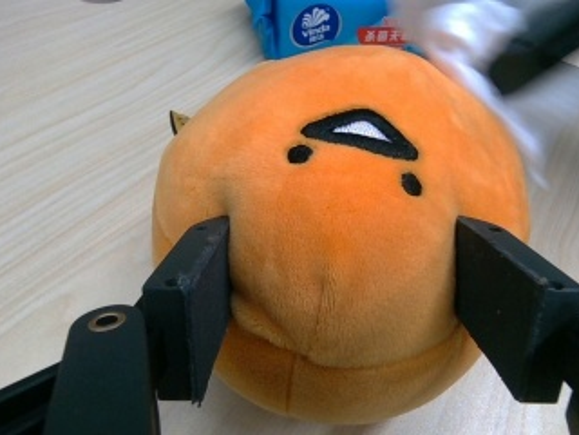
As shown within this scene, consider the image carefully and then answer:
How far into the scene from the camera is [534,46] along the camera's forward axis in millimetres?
123

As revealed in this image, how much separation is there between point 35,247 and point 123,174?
0.057m

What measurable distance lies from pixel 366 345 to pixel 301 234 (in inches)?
1.00

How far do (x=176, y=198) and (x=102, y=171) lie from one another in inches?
5.97

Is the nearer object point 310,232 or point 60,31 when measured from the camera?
point 310,232

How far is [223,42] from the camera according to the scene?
1.065ft

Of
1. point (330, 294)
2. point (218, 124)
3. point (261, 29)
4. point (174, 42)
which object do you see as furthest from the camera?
point (174, 42)

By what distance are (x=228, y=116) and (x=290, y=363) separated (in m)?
0.058

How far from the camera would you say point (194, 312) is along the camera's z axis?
0.066 metres

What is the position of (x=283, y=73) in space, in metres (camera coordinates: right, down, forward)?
(-0.001, -0.036, 0.099)

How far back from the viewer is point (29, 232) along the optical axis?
0.194 m

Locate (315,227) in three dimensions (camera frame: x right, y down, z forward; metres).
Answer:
(0.005, 0.002, 0.077)

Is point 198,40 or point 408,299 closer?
point 408,299

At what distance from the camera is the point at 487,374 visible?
0.152m

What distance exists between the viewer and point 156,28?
33.8cm

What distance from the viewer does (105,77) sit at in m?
0.286

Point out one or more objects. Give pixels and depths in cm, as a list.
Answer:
- plush toy (341, 225): 7.7 cm
- wipe (474, 46): 12.3 cm

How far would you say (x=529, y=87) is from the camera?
0.131 m
